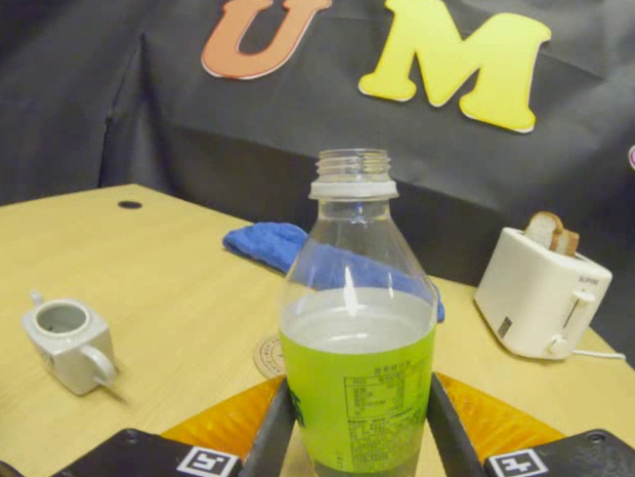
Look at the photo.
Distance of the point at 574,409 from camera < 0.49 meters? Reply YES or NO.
YES
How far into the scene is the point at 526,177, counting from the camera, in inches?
around 20.0 inches
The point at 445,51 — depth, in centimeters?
around 52.6 centimeters
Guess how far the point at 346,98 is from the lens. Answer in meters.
around 0.621 meters
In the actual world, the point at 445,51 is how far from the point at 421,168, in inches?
around 11.5 inches
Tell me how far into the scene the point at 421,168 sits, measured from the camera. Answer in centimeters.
around 58.7 centimeters
